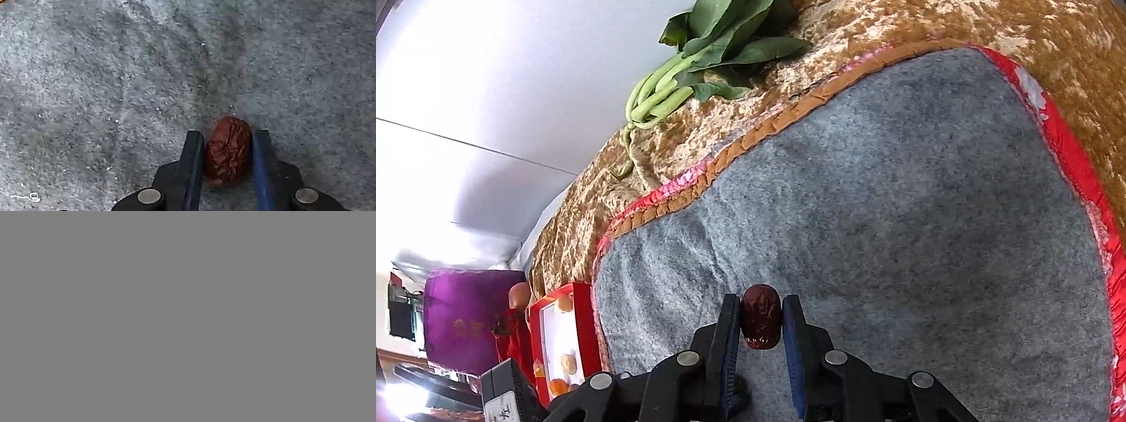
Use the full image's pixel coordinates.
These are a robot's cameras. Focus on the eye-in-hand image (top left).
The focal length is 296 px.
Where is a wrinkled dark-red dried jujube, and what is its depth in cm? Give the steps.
Location: (228, 151)
Edges: (225, 186), (230, 115)
Span in pixels = √((230 - 225)² + (186 - 115)²) = 71 px
Actual span ≈ 2.9 cm
Distance from the camera = focal length · actual span / span in pixels = 296 · 2.9 / 71 = 12.1 cm
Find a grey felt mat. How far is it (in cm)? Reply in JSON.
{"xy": [97, 84], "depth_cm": 12.3}
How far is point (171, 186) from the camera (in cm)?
8.4
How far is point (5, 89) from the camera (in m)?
0.111
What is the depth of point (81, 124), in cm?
11.5
